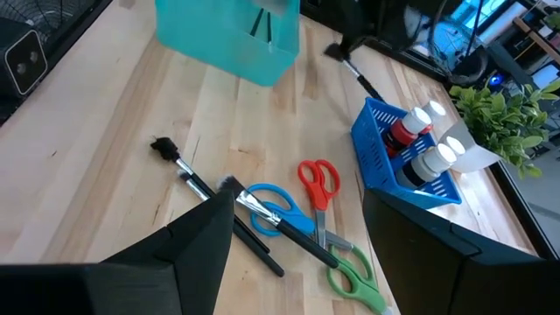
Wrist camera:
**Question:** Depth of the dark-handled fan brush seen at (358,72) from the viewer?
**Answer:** around 52.2cm

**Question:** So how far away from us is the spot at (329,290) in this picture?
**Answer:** around 27.3cm

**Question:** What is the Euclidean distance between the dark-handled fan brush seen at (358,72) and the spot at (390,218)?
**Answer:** around 47.6cm

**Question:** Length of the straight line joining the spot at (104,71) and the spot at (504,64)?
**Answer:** around 382.9cm

